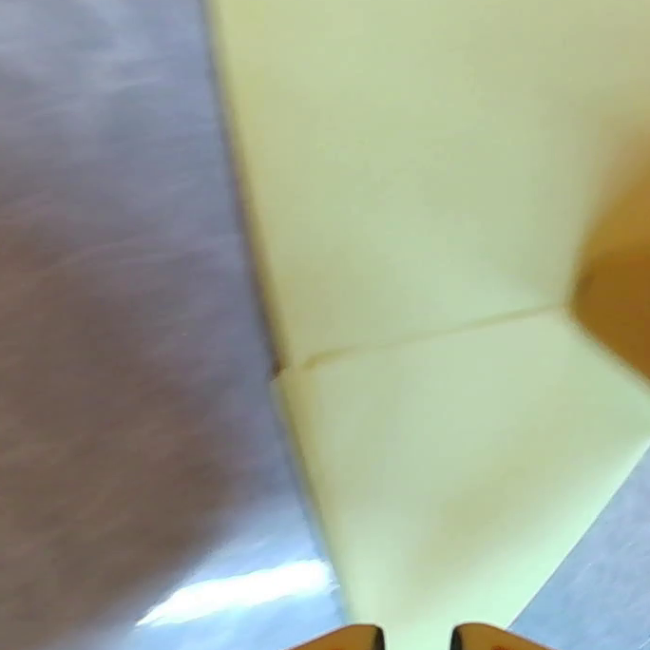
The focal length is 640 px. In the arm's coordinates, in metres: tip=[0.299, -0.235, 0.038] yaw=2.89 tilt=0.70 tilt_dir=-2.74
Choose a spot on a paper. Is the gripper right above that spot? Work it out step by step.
Paper: at (438, 143)
Spot straight below the gripper: (281, 553)
Error right in the picture: about 0.030 m
Error up in the picture: about 0.079 m
Picture right, in the arm's axes = (cos(yaw), sin(yaw)) = (cos(2.89), sin(2.89)) = (-0.969, 0.249)
Picture up, in the arm's axes = (-sin(yaw), cos(yaw)) = (-0.249, -0.969)
Move = error right * picture right + error up * picture up = 0.030 * (-0.969, 0.249) + 0.079 * (-0.249, -0.969) = (-0.049, -0.069) m
Goal = tip + move = (0.299, -0.235) + (-0.049, -0.069) = (0.250, -0.304) m
Distance to move = sqrt((-0.049)^2 + (-0.069)^2) = 0.085 m
Lined up (within 0.02 m)? 0.085 >= 0.02, so no
